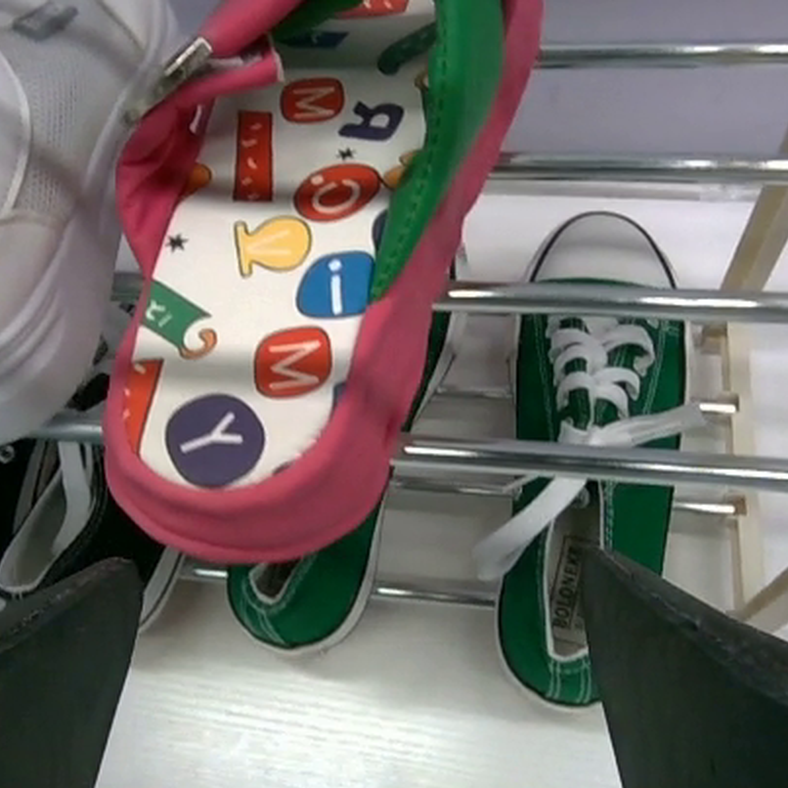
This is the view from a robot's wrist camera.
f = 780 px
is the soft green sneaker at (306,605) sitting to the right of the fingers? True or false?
false
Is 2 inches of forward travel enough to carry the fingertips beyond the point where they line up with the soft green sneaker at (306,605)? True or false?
false
